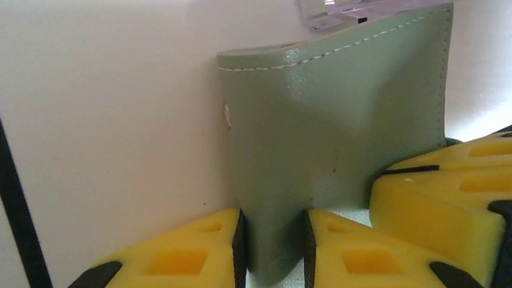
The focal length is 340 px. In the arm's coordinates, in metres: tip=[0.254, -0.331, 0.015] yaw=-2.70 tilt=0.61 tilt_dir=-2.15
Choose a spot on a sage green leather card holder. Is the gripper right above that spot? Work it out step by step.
Sage green leather card holder: pixel (340, 144)
Spot straight below the gripper: (275, 225)
Error right in the picture ≈ 0.014 m
Error up in the picture ≈ 0.024 m
Picture right, in the arm's axes = (cos(yaw), sin(yaw)) = (cos(-2.70), sin(-2.70)) = (-0.904, -0.427)
Picture up, in the arm's axes = (-sin(yaw), cos(yaw)) = (0.427, -0.904)
Move = error right × picture right + error up × picture up = 0.014 × (-0.904, -0.427) + 0.024 × (0.427, -0.904) = (-0.002, -0.028) m
Target = tip + move = (0.254, -0.331) + (-0.002, -0.028) = (0.252, -0.359) m
Length of the move = √((-0.002)² + (-0.028)²) = 0.028 m
Lined up (within 0.02 m)? 0.028 ≥ 0.02, so no
